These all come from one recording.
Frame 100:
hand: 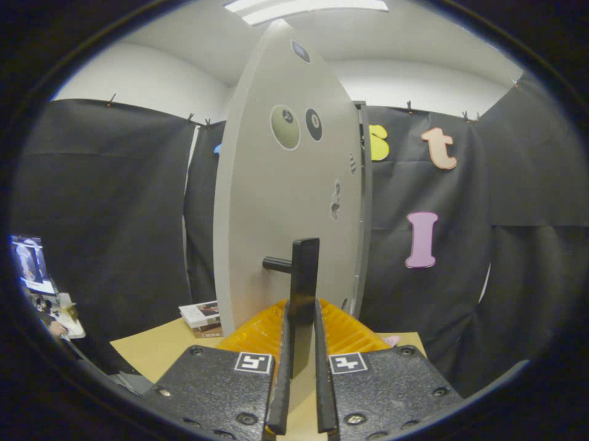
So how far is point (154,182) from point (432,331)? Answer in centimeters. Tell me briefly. About 200.7 centimetres.
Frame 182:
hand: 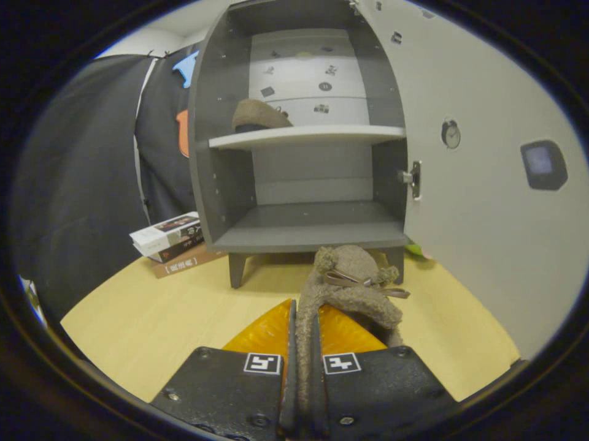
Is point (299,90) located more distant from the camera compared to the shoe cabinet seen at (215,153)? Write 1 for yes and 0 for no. 1
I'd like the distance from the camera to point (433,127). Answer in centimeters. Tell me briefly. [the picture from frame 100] 89.1 centimetres, roughly.
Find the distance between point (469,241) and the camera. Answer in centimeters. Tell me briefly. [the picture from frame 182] Estimated at 14.9 centimetres.
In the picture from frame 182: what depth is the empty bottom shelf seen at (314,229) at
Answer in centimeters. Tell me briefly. About 37.2 centimetres from the camera.
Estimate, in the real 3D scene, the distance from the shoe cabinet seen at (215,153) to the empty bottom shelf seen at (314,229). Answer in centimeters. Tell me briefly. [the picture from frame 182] Roughly 25.8 centimetres in a straight line.
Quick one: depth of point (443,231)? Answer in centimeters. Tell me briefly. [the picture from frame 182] Close to 19.6 centimetres.
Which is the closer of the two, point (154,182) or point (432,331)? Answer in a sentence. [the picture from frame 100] That would be point (432,331).
